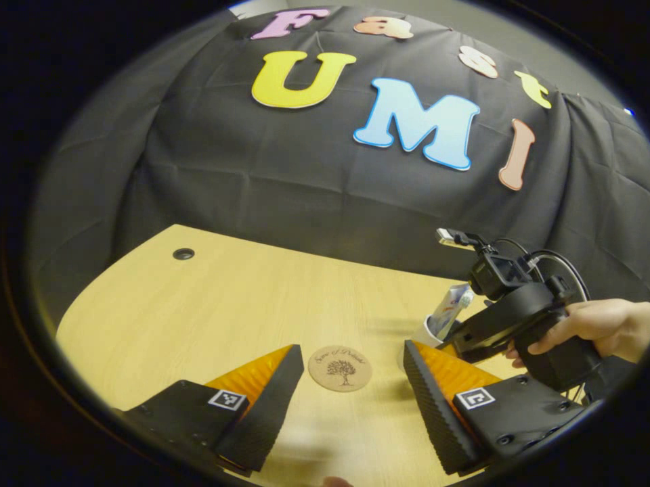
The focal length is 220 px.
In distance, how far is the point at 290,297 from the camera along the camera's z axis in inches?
17.85

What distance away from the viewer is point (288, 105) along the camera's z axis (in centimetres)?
60.3

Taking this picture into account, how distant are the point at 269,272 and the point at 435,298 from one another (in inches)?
18.61

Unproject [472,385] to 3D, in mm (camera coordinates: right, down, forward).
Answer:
(71, 82, 66)

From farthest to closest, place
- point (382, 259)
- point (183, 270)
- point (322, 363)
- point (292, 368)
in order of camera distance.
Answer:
1. point (382, 259)
2. point (183, 270)
3. point (322, 363)
4. point (292, 368)

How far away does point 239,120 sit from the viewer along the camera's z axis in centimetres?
62.0

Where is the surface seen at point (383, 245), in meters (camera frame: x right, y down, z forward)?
(0.209, 0.006, 0.756)

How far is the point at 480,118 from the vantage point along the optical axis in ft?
1.69

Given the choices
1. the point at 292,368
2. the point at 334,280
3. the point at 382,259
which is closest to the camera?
the point at 292,368

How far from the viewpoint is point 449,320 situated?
0.863 feet

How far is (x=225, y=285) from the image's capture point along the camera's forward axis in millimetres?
435

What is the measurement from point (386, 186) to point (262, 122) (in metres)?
0.51

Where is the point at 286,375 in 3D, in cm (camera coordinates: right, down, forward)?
(-2.8, 9.4, 11.2)

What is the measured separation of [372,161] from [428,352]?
674mm

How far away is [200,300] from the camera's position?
0.37 meters

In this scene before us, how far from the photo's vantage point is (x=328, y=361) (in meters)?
0.31

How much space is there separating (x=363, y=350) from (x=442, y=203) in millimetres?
616

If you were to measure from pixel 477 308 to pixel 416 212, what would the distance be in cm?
43.3

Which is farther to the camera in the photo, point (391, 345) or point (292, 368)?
point (391, 345)

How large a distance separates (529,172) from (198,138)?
1350mm

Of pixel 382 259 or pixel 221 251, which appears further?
pixel 382 259

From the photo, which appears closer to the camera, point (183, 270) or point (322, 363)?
point (322, 363)

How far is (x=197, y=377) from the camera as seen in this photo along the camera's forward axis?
0.22 m
